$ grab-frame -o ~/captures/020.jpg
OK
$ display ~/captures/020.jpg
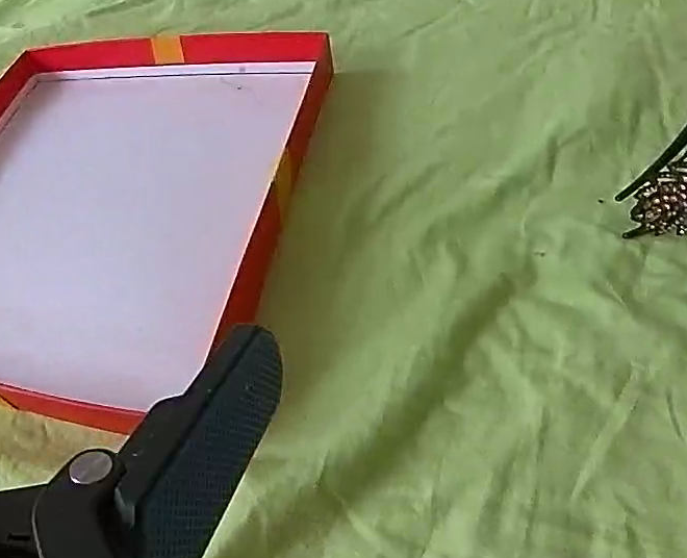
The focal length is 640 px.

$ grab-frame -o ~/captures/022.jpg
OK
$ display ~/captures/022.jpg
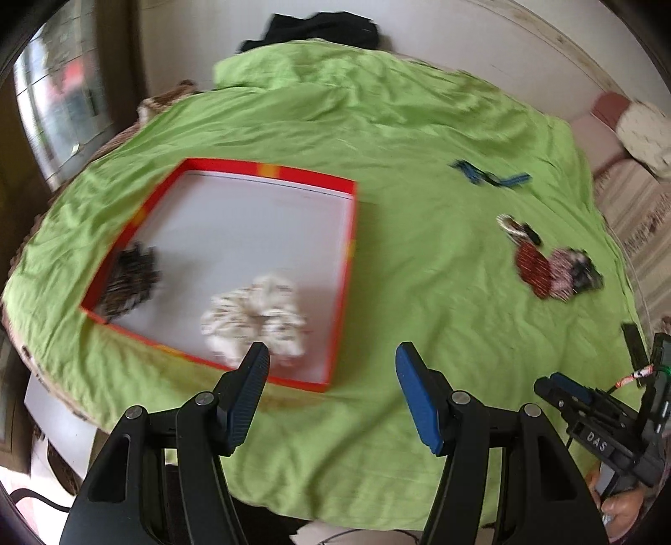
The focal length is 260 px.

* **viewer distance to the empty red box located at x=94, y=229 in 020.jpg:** 34.7 cm
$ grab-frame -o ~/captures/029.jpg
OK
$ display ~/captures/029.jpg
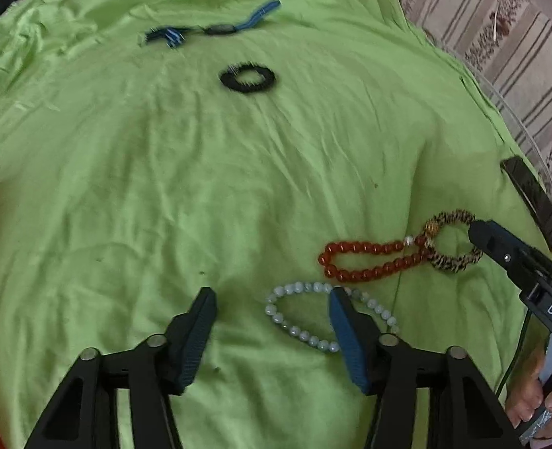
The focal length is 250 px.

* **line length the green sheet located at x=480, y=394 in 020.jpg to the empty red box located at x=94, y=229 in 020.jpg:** 23.0 cm
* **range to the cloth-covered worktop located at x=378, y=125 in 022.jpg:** 50.8 cm
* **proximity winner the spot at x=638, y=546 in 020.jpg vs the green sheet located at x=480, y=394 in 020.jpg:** the spot at x=638, y=546 in 020.jpg
